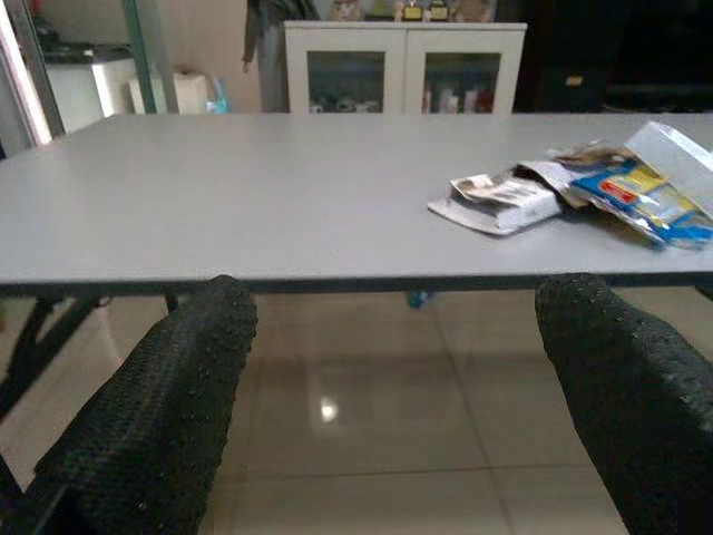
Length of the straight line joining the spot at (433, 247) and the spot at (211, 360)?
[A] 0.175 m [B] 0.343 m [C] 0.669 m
[B] 0.343 m
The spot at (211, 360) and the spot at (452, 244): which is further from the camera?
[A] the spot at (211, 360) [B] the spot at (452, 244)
[B] the spot at (452, 244)
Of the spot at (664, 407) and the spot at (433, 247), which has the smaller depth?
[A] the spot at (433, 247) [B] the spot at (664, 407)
[B] the spot at (664, 407)
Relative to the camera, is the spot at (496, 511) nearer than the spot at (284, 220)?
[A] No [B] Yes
[A] No
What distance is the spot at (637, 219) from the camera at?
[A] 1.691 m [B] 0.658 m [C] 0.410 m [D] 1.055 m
[C] 0.410 m
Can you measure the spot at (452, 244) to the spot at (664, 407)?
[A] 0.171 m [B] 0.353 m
[B] 0.353 m
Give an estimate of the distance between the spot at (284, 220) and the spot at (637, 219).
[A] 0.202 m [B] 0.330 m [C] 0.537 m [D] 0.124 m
[B] 0.330 m
